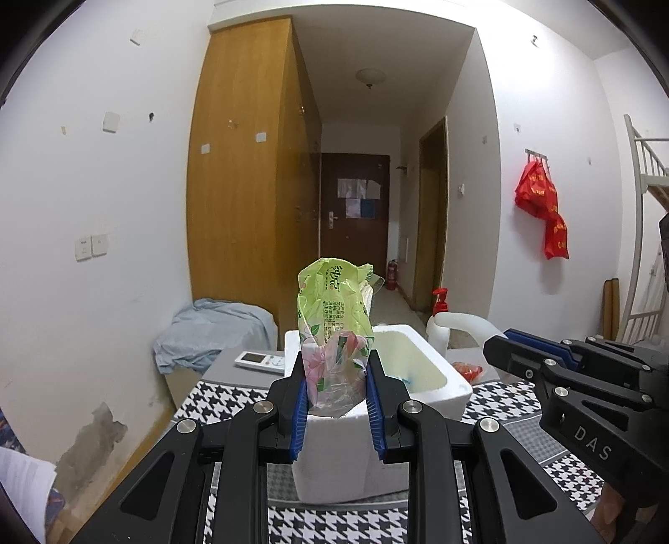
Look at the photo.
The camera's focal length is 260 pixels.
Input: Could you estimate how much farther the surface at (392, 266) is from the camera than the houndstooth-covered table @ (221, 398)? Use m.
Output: by 3.35 meters
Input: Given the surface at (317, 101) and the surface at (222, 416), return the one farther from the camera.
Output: The more distant is the surface at (317, 101).
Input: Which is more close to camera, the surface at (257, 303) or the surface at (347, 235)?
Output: The surface at (257, 303), by the look of it.
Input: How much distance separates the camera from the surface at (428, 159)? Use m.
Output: The surface at (428, 159) sits about 2.42 meters away.
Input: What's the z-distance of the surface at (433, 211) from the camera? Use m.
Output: Close to 2.59 meters.
